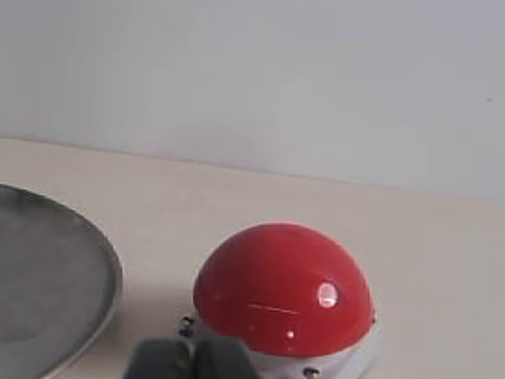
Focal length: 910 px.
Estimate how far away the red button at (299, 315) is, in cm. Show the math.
True span ≈ 9.6 cm
Edge pixels: (225, 241), (358, 375)
Span in pixels = √((358 - 225)² + (375 - 241)²) = 189 px
Depth = focal length · true span / span in pixels = 910 · 9.6 / 189 = 46.2 cm
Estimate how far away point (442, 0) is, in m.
0.639
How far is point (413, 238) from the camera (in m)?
0.635
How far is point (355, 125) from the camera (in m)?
0.692
